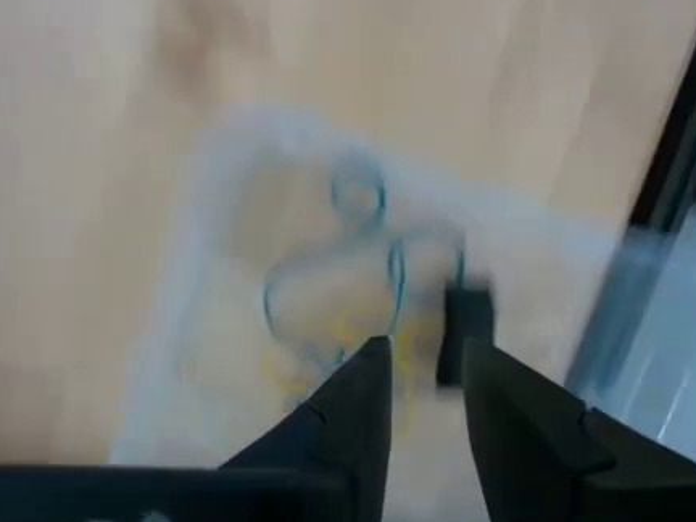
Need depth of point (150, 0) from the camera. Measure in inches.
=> 7.8
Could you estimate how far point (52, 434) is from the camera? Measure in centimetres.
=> 22.3
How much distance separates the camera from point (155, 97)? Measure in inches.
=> 8.0
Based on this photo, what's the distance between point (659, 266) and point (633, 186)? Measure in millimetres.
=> 46
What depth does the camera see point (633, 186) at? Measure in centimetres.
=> 25.3
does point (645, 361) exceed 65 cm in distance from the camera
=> No.
